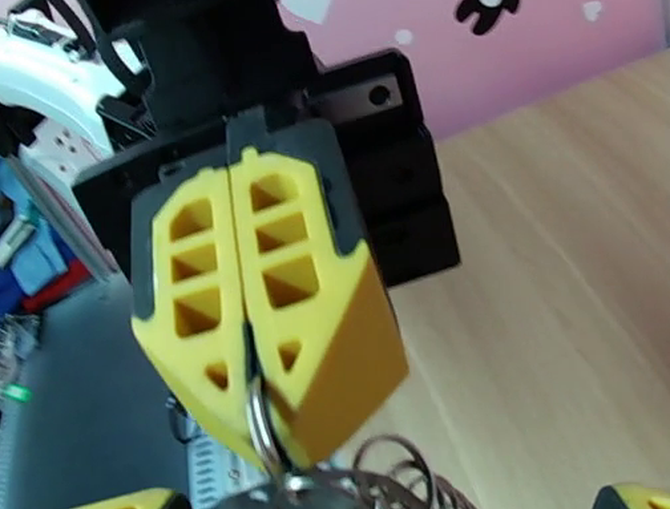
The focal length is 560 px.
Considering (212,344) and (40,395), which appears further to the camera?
(40,395)

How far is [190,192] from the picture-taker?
0.13m

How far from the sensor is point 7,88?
0.34m

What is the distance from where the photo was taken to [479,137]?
729 mm

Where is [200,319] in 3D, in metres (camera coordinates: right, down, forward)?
(-0.027, 0.013, 0.111)

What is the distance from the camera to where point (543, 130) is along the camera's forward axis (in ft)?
2.26

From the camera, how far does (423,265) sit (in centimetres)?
17.1

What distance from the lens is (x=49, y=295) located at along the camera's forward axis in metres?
0.86

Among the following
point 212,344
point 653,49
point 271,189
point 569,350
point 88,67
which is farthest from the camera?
point 653,49

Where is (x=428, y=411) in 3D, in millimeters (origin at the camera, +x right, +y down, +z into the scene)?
(81, 138, 476)

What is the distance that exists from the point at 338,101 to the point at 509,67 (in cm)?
70.7

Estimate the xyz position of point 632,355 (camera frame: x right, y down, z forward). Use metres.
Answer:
(0.254, 0.088, 0.429)

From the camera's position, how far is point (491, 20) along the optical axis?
72.5 centimetres

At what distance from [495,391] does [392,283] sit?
0.33 meters

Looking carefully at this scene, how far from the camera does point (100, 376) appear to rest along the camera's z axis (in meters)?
0.68

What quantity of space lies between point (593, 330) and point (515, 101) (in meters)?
0.46

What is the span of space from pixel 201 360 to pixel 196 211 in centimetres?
3.9

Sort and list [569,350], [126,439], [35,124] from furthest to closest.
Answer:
[126,439] → [569,350] → [35,124]

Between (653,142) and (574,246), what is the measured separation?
20.1 cm

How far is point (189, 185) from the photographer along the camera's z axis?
0.13m

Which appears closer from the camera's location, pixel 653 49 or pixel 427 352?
pixel 427 352

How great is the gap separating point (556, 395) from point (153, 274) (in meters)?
0.41

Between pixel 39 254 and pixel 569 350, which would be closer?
pixel 569 350
